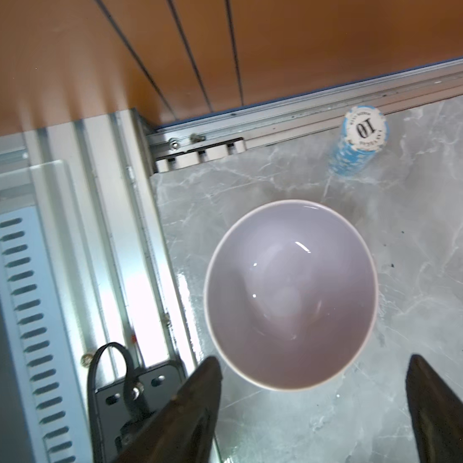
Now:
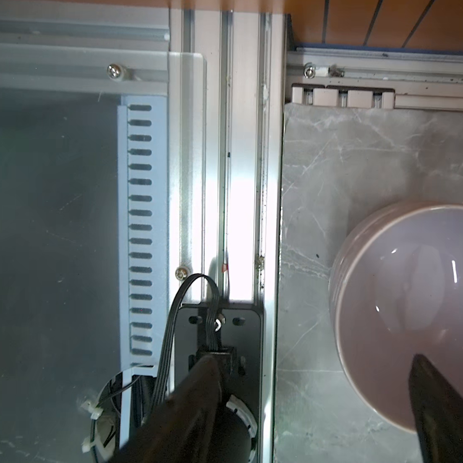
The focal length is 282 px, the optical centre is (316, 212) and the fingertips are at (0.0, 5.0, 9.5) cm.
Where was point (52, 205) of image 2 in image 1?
out of view
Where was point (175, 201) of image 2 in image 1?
[65, 295]
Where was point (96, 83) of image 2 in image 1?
out of view
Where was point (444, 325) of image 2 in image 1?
[320, 297]
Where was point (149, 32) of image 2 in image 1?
[6, 156]
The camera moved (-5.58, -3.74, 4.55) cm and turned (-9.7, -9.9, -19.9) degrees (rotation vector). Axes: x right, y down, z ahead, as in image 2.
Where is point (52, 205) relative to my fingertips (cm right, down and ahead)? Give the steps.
Same point in image 1: out of view, so can't triangulate
Estimated depth ≈ 22.2 cm
Right of the camera = (x - centre x) × depth / focal length = (52 - 316) × 22.2 / 282 = -20.8 cm
Down from the camera = (y - centre y) × depth / focal length = (205 - 212) × 22.2 / 282 = -0.6 cm
Offset = (right, down, depth) - fingertips = (-20.8, -0.6, 22.2) - (0.0, 5.0, 9.5) = (-20.8, -5.6, 12.7) cm
Between the fingers? no
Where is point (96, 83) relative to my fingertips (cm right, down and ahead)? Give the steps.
Same point in image 1: out of view, so can't triangulate
Estimated depth ≈ 21.6 cm
Right of the camera ≈ -16.8 cm
Down from the camera ≈ -9.2 cm
Offset = (right, down, depth) - fingertips = (-16.8, -9.2, 21.6) - (0.0, 5.0, 9.5) = (-16.8, -14.2, 12.1) cm
Between the fingers? no
